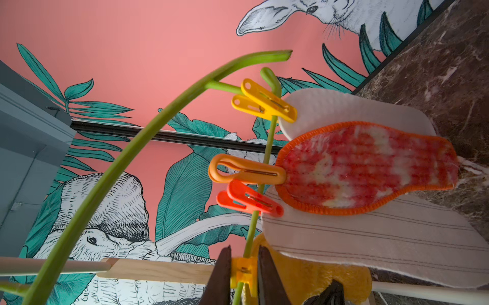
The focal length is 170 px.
> With y measured upward from the image's bottom edge, is the y of the yellow peg less than the y of the red-orange mottled insole?
Yes
> Turn the picture a quarter turn clockwise: would the red-orange mottled insole be above or below the yellow peg?
Below
> Which piece, right or left, would the red-orange mottled insole land in if the picture were sliced top to bottom at a point between the red-orange mottled insole and the yellow peg?
Right
> Taking the top-left corner as the origin, which would have the maximum y pixel coordinate, the red-orange mottled insole or the yellow peg?
The yellow peg
